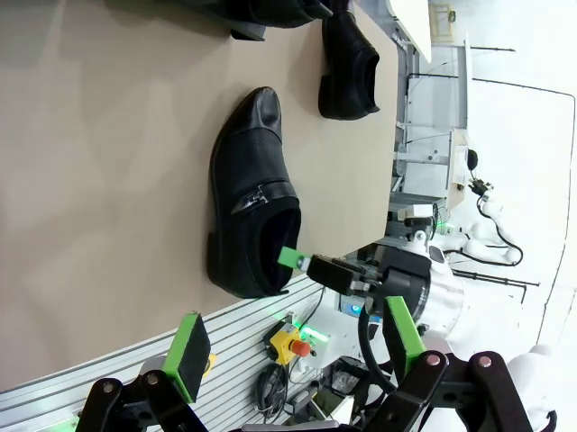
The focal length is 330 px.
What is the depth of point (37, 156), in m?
0.219
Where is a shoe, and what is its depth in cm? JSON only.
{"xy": [257, 209], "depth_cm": 35.9}
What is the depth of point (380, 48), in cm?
76.2
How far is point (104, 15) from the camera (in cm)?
23.4
